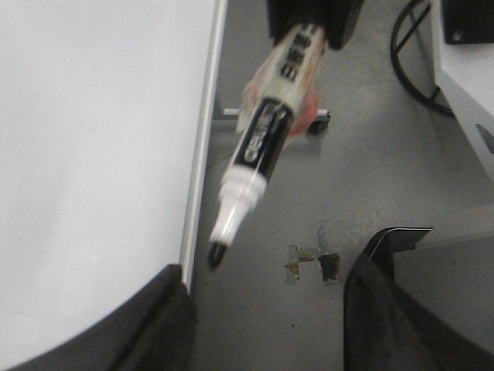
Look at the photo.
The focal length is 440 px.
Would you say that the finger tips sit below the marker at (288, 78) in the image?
yes
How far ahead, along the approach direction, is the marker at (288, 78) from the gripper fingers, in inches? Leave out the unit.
2.5
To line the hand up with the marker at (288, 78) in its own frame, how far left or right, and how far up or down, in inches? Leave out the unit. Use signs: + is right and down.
[0.3, -2.2]
